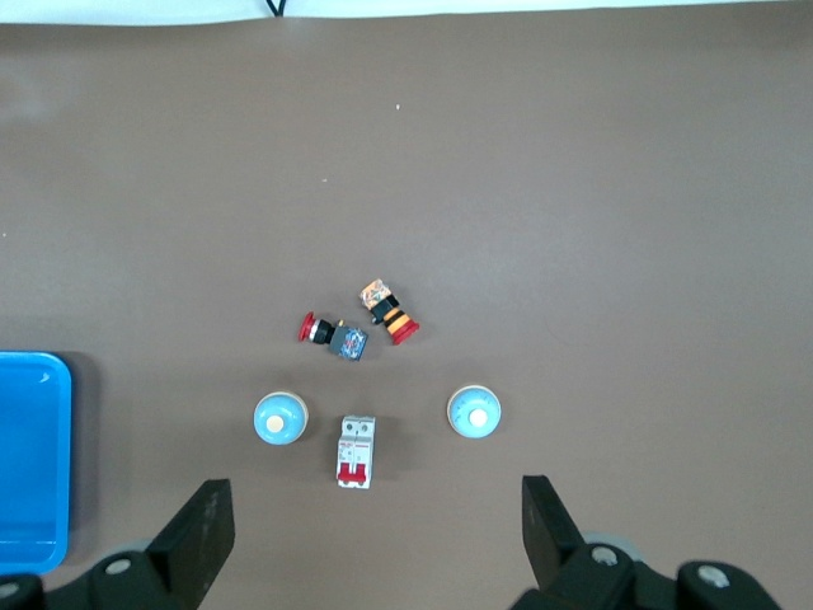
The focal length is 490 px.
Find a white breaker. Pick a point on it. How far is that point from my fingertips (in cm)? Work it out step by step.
Where the fingertips would meet: at (377, 486), depth ≈ 16.4 cm
White breaker: at (353, 467), depth ≈ 54.0 cm
Ahead = object depth − fingertip depth = 54.0 − 16.4 = 37.6 cm
Right of the fingertips ≈ -5.1 cm
Down from the fingertips ≈ 11.6 cm
Straight-line distance = √(ahead² + right² + down²) = √(37.6² + (-5.1)² + 11.6²) = 39.7 cm
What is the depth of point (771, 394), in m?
0.60
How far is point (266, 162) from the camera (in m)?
0.60
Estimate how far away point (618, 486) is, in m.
0.60
